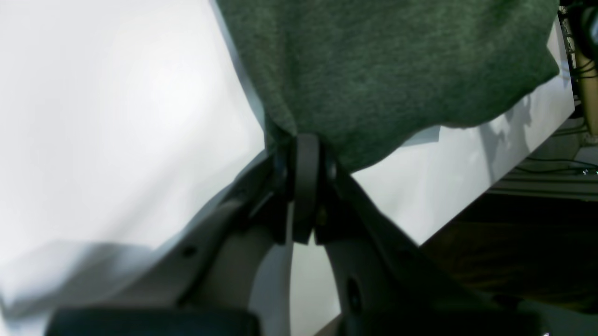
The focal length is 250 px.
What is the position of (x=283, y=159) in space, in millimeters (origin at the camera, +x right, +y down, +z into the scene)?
(-8, -4, 94)

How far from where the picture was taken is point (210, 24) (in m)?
0.107

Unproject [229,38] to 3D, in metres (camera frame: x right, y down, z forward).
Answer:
(-0.033, -0.059, 0.112)

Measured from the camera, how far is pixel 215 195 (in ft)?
0.355

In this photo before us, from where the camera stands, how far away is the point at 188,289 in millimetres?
51

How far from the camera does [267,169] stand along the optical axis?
95 mm

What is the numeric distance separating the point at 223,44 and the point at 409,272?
112 mm

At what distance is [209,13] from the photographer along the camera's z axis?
107 millimetres

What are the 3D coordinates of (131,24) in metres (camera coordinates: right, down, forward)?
(-0.063, -0.054, 0.092)

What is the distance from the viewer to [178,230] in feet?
0.329

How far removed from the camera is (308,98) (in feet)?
0.415

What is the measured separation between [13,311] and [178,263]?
0.068m

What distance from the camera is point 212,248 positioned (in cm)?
6.1

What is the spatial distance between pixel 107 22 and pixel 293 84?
0.075m

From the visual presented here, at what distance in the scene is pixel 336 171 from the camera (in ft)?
0.312
